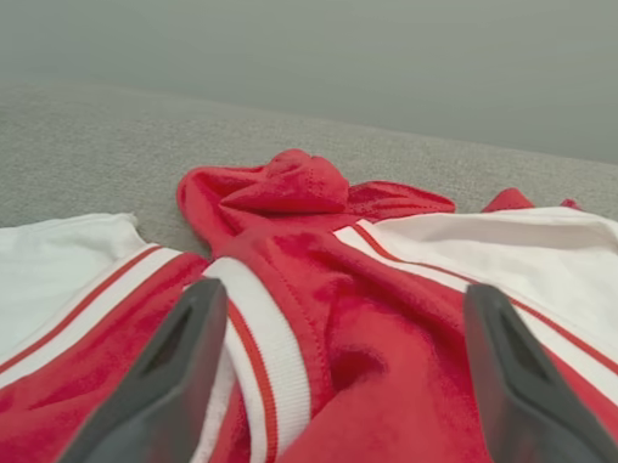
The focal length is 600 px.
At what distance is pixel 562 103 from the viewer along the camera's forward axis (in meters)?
0.56

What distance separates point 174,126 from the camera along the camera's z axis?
38.7cm

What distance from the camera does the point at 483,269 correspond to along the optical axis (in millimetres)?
214

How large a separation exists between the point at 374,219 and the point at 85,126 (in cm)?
22.1

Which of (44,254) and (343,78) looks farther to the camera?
(343,78)

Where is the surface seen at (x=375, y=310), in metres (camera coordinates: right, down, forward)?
(0.020, 0.024, 0.178)

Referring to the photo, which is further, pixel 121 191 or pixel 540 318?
pixel 121 191

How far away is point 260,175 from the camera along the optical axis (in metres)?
0.27

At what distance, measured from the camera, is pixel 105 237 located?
26.3cm

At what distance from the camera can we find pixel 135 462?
0.07 metres

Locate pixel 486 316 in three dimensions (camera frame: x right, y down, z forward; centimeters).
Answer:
(2.8, 1.4, 9.4)

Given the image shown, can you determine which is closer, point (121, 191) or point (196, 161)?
point (121, 191)

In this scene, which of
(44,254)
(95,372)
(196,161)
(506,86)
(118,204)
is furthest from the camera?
(506,86)

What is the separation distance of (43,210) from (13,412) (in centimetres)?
13.5

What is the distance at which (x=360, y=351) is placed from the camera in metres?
0.16

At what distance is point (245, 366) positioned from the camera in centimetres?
16.0

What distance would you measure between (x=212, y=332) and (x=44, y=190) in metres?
0.25

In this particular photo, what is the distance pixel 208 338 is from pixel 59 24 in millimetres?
739

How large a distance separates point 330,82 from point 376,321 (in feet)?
1.62

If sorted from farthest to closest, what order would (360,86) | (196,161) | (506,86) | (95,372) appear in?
1. (360,86)
2. (506,86)
3. (196,161)
4. (95,372)

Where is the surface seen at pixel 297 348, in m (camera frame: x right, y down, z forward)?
(-0.003, 0.033, 0.165)

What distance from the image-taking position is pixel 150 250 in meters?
0.25

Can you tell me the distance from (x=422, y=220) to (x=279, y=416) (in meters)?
0.11
